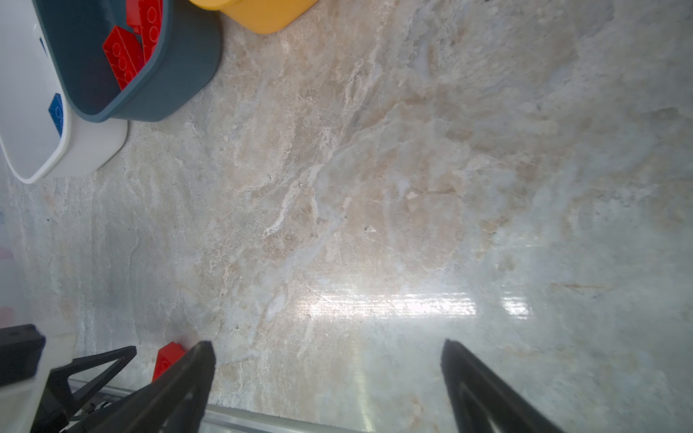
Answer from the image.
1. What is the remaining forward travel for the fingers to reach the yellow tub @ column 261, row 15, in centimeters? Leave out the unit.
16.7
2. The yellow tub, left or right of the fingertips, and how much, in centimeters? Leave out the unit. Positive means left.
+4.8
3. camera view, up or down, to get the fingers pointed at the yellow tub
up
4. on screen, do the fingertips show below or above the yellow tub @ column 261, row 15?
below
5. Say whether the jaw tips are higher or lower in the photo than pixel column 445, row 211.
lower
